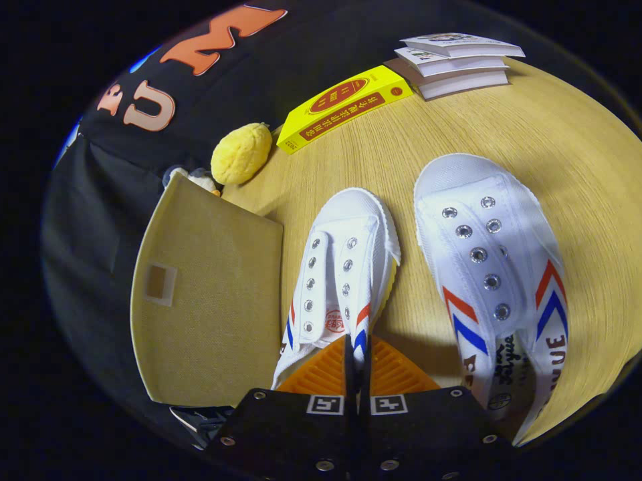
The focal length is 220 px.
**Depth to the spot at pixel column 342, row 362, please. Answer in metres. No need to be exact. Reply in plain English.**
Around 0.10 metres.

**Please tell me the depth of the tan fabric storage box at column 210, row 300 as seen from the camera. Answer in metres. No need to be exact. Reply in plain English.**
About 0.18 metres.

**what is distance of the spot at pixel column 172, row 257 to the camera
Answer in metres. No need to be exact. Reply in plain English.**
Roughly 0.17 metres from the viewpoint.

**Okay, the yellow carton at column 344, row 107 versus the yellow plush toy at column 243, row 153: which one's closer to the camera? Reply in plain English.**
The yellow carton is in front.

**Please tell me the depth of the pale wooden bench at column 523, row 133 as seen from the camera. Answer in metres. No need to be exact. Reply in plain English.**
I'd estimate 0.12 metres.

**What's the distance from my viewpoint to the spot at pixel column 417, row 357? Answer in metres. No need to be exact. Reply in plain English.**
About 0.12 metres from the camera.

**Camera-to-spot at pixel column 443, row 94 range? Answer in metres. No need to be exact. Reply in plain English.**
Its depth is about 0.21 metres.

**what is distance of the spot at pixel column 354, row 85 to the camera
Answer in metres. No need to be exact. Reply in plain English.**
Close to 0.32 metres.

